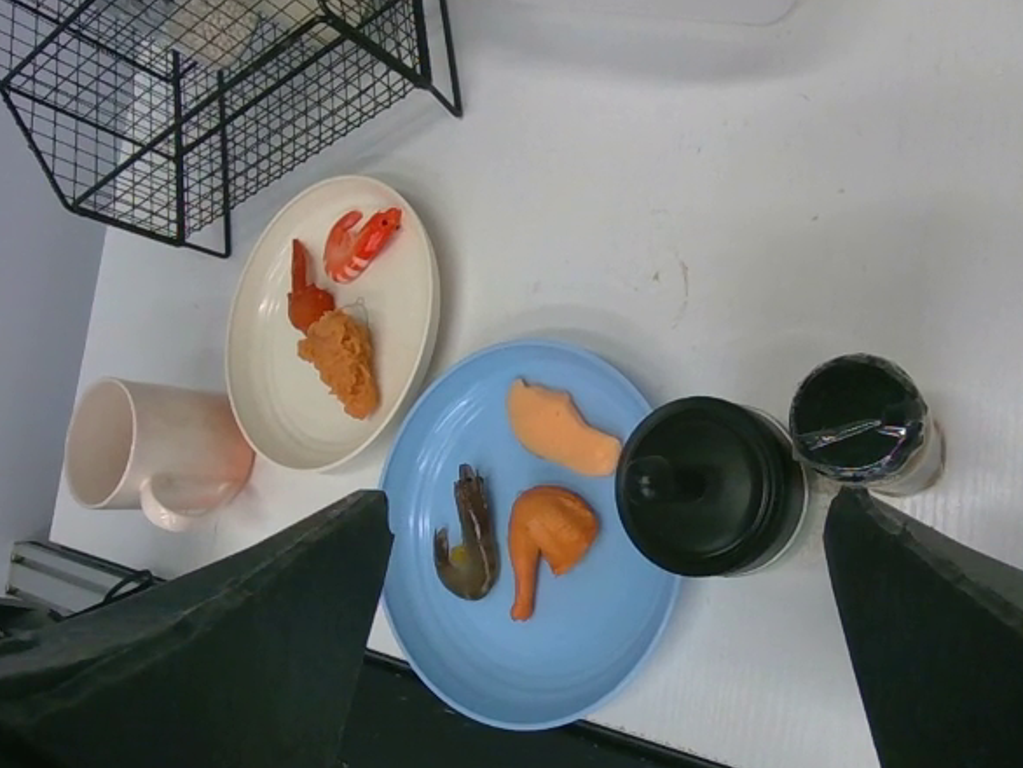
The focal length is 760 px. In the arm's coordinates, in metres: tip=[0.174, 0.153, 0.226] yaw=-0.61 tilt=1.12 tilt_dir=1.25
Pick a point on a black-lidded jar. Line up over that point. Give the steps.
Black-lidded jar: pixel (713, 484)
Spot straight below the gripper: (783, 516)
Offset right in the picture ~ -0.022 m
Offset up in the picture ~ 0.010 m
Picture right, in the arm's axes = (cos(yaw), sin(yaw)) = (cos(-0.61), sin(-0.61)) = (0.820, -0.573)
Picture up, in the arm's axes = (-sin(yaw), cos(yaw)) = (0.573, 0.820)
Move = offset right * picture right + offset up * picture up = -0.022 * (0.820, -0.573) + 0.010 * (0.573, 0.820) = (-0.012, 0.021) m
Target = tip + move = (0.174, 0.153) + (-0.012, 0.021) = (0.162, 0.174) m
Distance to move = sqrt((-0.012)**2 + 0.021**2) = 0.024 m
Lined up before moving (within 0.02 m)? 0.024 >= 0.02, so no
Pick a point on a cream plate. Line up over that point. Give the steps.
Cream plate: pixel (301, 432)
Spot straight below the gripper: (783, 516)
Offset right in the picture ~ -0.367 m
Offset up in the picture ~ 0.064 m
Picture right, in the arm's axes = (cos(yaw), sin(yaw)) = (cos(-0.61), sin(-0.61)) = (0.820, -0.573)
Picture up, in the arm's axes = (-sin(yaw), cos(yaw)) = (0.573, 0.820)
Move = offset right * picture right + offset up * picture up = -0.367 * (0.820, -0.573) + 0.064 * (0.573, 0.820) = (-0.264, 0.263) m
Target = tip + move = (0.174, 0.153) + (-0.264, 0.263) = (-0.090, 0.416) m
Distance to move = sqrt((-0.264)**2 + 0.263**2) = 0.373 m
Lined up before moving (within 0.02 m)? 0.373 >= 0.02, so no
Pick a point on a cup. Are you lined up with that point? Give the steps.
Cup: pixel (157, 454)
Spot straight below the gripper: (783, 516)
Offset right in the picture ~ -0.420 m
Offset up in the picture ~ 0.044 m
Picture right, in the arm's axes = (cos(yaw), sin(yaw)) = (cos(-0.61), sin(-0.61)) = (0.820, -0.573)
Picture up, in the arm's axes = (-sin(yaw), cos(yaw)) = (0.573, 0.820)
Move = offset right * picture right + offset up * picture up = -0.420 * (0.820, -0.573) + 0.044 * (0.573, 0.820) = (-0.319, 0.277) m
Target = tip + move = (0.174, 0.153) + (-0.319, 0.277) = (-0.145, 0.430) m
Distance to move = sqrt((-0.319)**2 + 0.277**2) = 0.422 m
Lined up (within 0.02 m)? 0.422 >= 0.02, so no
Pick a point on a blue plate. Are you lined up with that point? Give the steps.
Blue plate: pixel (533, 672)
Spot straight below the gripper: (783, 516)
Offset right in the picture ~ -0.170 m
Offset up in the picture ~ -0.078 m
Picture right, in the arm's axes = (cos(yaw), sin(yaw)) = (cos(-0.61), sin(-0.61)) = (0.820, -0.573)
Picture up, in the arm's axes = (-sin(yaw), cos(yaw)) = (0.573, 0.820)
Move = offset right * picture right + offset up * picture up = -0.170 * (0.820, -0.573) + (-0.078) * (0.573, 0.820) = (-0.184, 0.033) m
Target = tip + move = (0.174, 0.153) + (-0.184, 0.033) = (-0.010, 0.186) m
Distance to move = sqrt((-0.184)**2 + 0.033**2) = 0.187 m
Lined up (within 0.02 m)? 0.187 >= 0.02, so no
